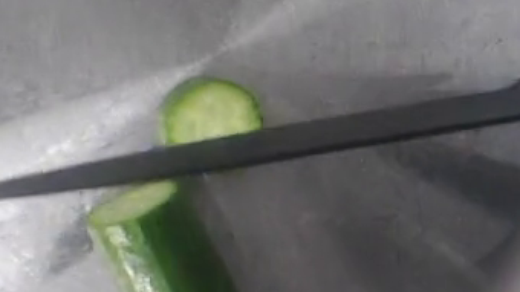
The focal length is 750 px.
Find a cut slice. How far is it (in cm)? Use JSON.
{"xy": [208, 110], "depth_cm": 19.8}
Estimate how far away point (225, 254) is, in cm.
21.4
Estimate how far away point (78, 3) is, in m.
0.206
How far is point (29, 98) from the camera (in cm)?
20.4
